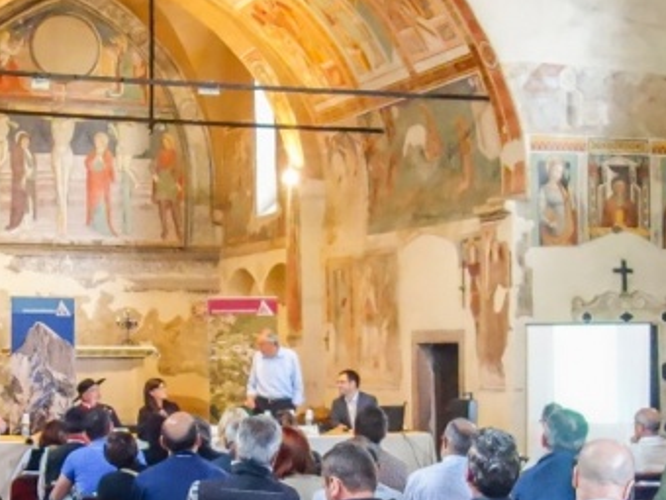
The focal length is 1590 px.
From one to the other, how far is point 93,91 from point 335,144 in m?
6.04

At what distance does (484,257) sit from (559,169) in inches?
48.4

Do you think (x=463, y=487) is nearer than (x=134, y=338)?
Yes

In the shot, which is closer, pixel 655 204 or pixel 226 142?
pixel 655 204

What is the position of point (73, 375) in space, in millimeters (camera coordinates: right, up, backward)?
(-3283, -1594, -20298)

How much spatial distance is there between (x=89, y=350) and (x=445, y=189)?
26.6 feet

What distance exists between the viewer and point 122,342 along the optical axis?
81.2ft

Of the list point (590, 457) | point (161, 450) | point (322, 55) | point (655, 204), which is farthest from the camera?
point (322, 55)

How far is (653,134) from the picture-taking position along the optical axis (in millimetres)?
16418

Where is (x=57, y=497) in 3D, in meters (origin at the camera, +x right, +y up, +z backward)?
(-1.86, -1.67, -10.79)

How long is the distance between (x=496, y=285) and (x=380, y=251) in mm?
3058

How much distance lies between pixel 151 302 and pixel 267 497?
59.2 feet

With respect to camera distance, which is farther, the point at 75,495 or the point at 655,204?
the point at 655,204

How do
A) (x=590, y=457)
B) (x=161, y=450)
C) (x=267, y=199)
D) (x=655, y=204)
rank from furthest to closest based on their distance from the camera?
(x=267, y=199) > (x=655, y=204) > (x=161, y=450) > (x=590, y=457)

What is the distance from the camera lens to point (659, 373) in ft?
53.1

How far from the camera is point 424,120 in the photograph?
18.0 m

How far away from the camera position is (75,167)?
24.9m

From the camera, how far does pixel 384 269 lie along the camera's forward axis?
19053 mm

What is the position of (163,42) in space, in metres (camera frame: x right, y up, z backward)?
(-2.56, 3.14, -24.71)

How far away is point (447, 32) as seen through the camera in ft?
54.8

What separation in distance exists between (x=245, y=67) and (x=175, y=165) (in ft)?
12.1

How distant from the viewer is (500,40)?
1610cm

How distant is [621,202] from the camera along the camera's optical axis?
16.3 meters
